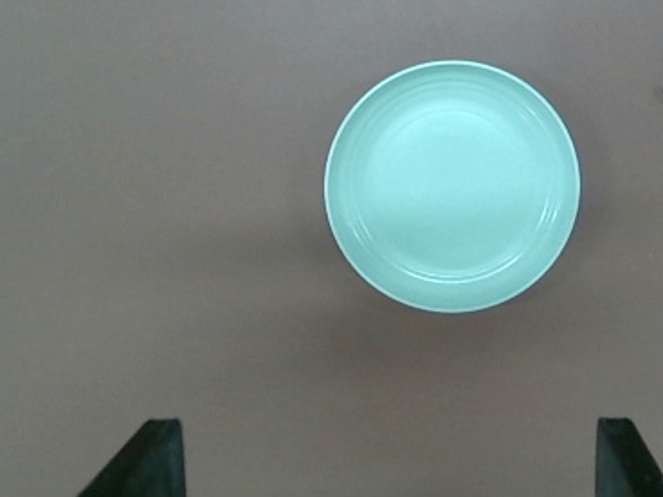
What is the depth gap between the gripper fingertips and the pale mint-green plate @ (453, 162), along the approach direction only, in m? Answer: 0.396 m
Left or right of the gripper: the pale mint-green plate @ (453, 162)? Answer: right
